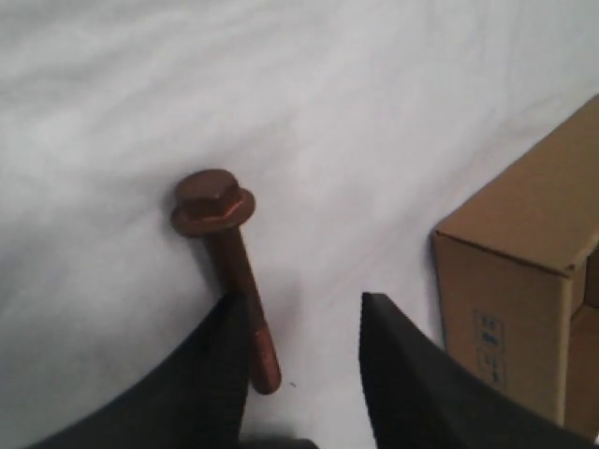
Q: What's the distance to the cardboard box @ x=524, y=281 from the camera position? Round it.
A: Its depth is about 0.15 meters.
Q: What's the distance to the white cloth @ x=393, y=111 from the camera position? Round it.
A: Its depth is about 0.16 meters.
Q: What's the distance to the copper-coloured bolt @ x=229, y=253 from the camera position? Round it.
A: Its depth is about 0.11 meters.
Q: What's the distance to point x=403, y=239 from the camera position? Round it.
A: Its depth is about 0.17 meters.
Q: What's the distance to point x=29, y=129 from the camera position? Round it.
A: Its depth is about 0.09 meters.
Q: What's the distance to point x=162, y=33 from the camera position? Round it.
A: Its depth is about 0.11 meters.
